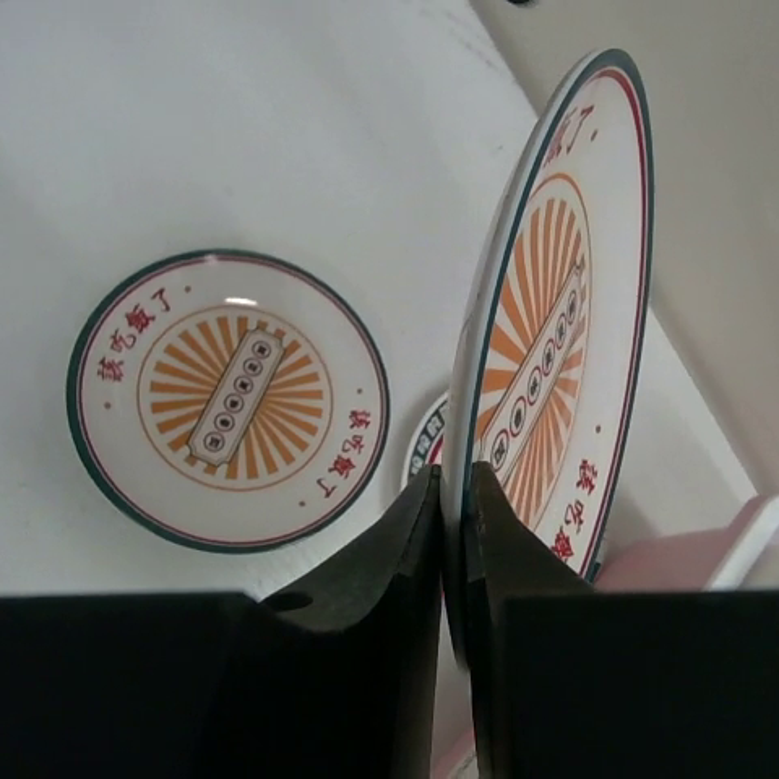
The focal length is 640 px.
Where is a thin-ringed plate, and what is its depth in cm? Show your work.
Pixel: (229, 404)
Edge pixels: (67, 400), (388, 400)
Apparent span = 388 − 67 = 321 px
Actual span ≈ 17.7 cm
Distance = focal length × actual span ÷ apparent span = 640 × 17.7 ÷ 321 = 35.3 cm
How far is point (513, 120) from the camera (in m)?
0.562
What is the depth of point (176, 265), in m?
0.367
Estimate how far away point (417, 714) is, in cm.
7.5
